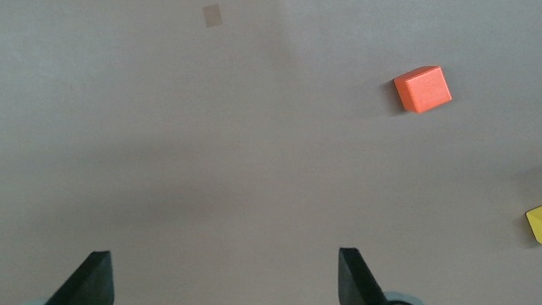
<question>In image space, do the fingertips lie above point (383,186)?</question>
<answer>no</answer>
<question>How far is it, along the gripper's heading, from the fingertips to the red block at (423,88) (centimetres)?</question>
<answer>35.1</answer>
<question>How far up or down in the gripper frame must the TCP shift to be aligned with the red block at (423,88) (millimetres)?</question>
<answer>63 up</answer>
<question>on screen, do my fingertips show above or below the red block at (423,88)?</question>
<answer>below</answer>
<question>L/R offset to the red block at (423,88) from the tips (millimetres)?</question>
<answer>238 to the right</answer>
